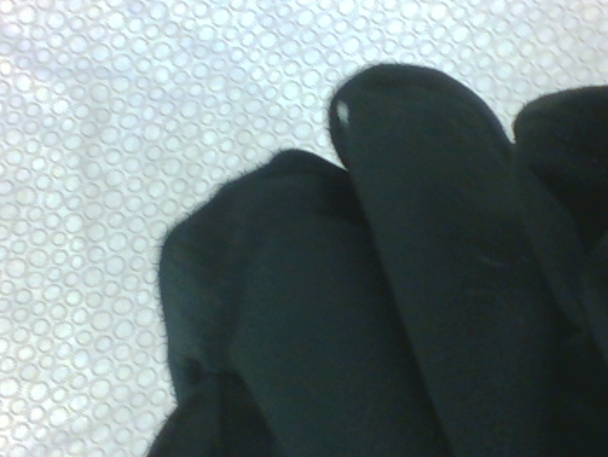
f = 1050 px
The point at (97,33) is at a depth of 744 mm.
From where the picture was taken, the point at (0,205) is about 724 mm away.
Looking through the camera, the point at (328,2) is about 741 mm away.
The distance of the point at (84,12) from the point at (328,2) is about 174 mm.
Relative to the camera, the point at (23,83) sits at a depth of 739 mm.
